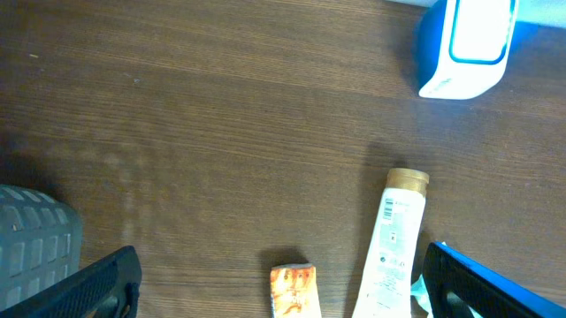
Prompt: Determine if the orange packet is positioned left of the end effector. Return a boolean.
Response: False

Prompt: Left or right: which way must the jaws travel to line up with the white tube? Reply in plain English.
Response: Right, judging by the image.

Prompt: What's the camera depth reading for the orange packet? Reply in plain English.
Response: Roughly 0.327m.

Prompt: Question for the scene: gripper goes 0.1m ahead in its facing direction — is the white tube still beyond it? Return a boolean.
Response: True

